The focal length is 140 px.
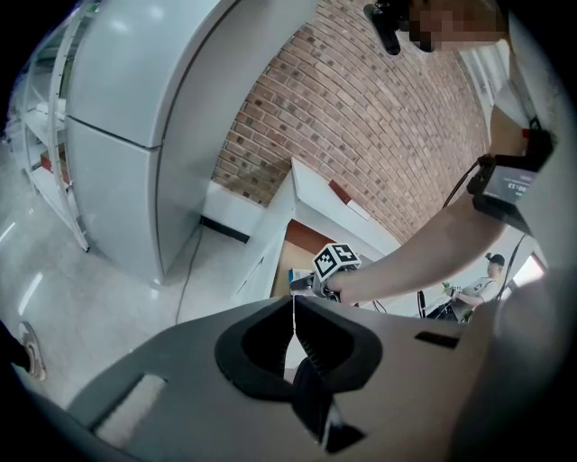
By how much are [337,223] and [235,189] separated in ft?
2.548

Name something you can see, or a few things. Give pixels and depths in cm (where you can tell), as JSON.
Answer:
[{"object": "brick wall", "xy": [397, 136], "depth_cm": 67.6}, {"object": "rounded white cabinet", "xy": [145, 136]}]

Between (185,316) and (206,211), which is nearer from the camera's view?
(185,316)

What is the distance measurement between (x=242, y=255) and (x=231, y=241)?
149mm

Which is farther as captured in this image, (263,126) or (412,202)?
(412,202)

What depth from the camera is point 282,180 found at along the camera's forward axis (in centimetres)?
86.2

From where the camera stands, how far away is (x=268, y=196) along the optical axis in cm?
92.1

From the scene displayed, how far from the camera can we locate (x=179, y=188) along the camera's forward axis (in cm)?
42.4

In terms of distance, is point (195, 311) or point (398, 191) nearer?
point (195, 311)

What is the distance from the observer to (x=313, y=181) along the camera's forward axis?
20.21 inches

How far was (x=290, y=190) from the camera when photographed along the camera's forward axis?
49.5cm

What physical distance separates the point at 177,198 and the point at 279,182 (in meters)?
0.598

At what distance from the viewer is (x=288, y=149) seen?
745mm

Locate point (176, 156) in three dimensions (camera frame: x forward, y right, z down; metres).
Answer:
(0.302, -0.336, -0.212)

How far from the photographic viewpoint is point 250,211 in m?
0.945

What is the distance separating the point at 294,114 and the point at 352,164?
48.3cm

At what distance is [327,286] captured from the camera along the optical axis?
291 mm

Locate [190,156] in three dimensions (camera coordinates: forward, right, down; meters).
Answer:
(0.389, -0.357, -0.258)
